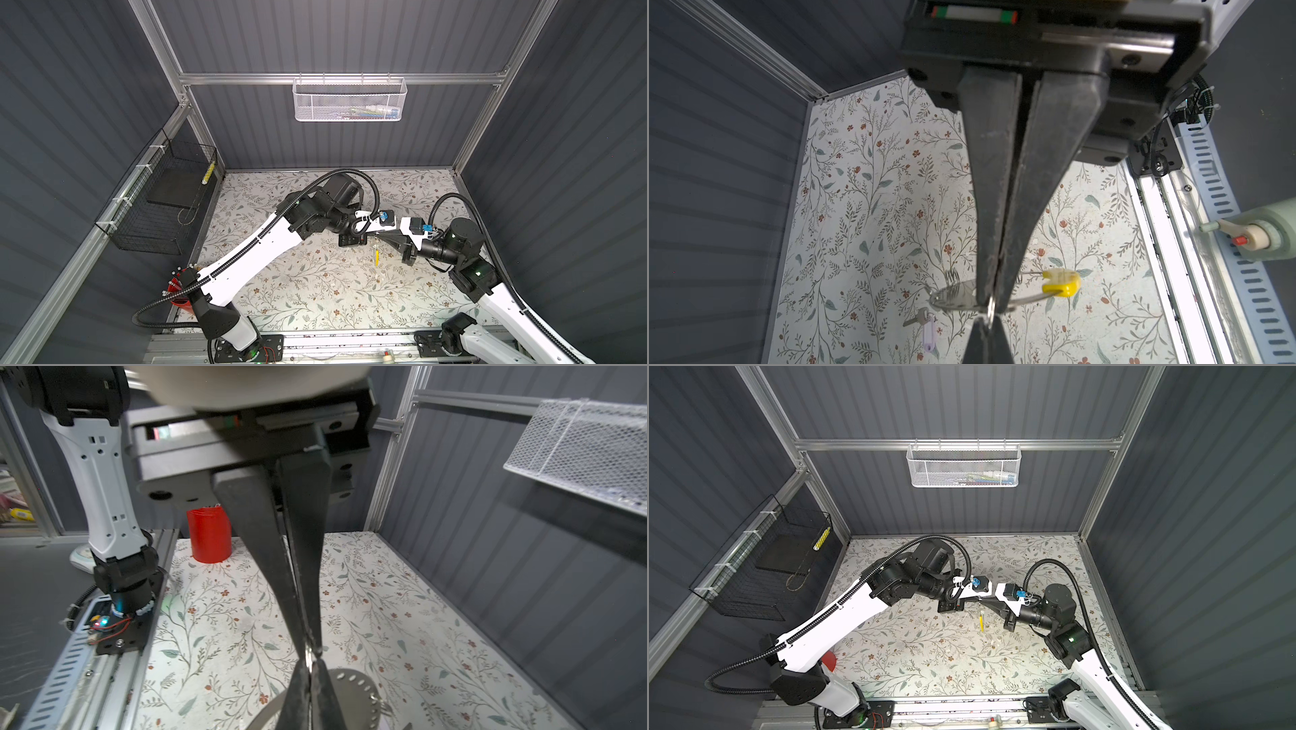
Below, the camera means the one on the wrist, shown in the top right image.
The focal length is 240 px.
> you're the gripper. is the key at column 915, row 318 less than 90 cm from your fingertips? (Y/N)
Y
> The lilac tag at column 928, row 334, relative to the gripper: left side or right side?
Left
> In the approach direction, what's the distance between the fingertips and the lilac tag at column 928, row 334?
0.199 m
